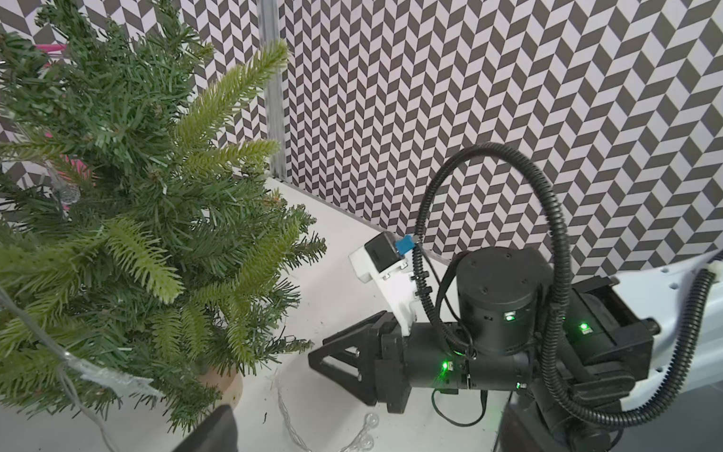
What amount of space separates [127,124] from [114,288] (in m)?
0.099

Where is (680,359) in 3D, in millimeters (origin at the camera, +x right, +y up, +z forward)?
(213, -84, 232)

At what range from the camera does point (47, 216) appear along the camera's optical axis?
0.187 m

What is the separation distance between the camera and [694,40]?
412 mm

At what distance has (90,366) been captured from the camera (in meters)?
0.175

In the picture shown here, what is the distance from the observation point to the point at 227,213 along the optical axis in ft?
0.734

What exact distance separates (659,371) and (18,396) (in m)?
0.465

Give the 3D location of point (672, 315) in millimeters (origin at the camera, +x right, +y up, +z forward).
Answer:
(225, -60, 252)

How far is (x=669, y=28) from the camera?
0.416 metres

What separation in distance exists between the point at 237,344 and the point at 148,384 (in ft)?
0.206

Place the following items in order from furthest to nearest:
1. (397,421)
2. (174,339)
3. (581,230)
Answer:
(581,230)
(397,421)
(174,339)

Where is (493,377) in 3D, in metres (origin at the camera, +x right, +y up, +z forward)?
(0.100, -0.108, 0.255)

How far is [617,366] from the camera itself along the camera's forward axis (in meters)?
0.243

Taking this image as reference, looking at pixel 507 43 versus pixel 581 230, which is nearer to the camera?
pixel 507 43

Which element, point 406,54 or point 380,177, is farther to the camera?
point 380,177

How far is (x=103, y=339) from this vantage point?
18.6 centimetres

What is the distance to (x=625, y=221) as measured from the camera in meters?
0.534

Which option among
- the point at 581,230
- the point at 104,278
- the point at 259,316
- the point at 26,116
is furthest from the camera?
the point at 581,230

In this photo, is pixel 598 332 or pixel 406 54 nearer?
pixel 598 332

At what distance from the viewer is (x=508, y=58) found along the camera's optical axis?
51.1 centimetres

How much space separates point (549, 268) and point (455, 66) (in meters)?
0.430

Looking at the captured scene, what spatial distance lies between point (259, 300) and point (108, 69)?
0.562ft

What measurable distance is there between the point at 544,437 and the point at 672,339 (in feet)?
0.869
